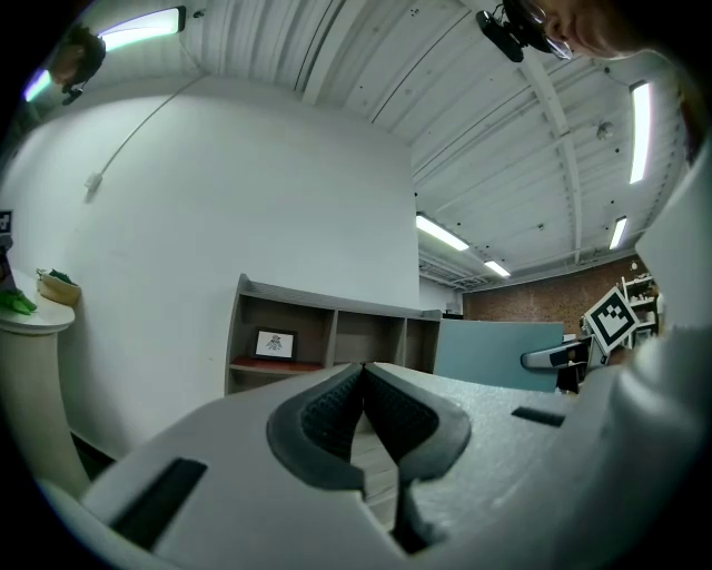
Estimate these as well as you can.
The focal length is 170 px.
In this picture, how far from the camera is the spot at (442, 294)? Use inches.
~195.9 in

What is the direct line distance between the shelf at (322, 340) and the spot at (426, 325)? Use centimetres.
~56.0 cm

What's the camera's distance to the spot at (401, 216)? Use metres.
~0.998 m

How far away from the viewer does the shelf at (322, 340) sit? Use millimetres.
~613 mm

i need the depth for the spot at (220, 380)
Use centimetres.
~43.8 cm

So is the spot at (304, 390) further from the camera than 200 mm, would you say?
no

